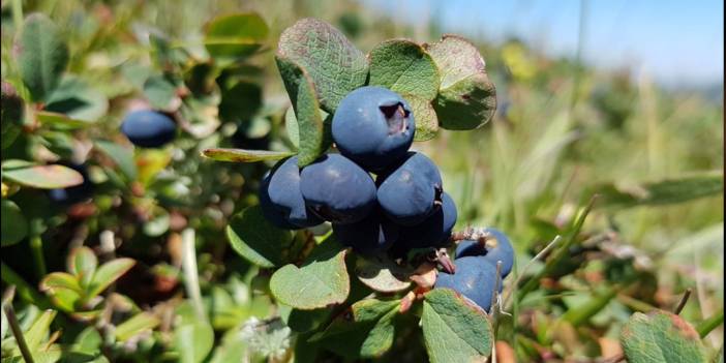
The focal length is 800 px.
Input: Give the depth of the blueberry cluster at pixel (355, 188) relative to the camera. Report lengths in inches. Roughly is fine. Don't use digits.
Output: three inches
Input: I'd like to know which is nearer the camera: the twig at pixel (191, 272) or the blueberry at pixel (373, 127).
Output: the blueberry
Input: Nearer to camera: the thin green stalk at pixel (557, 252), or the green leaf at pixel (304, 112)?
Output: the green leaf
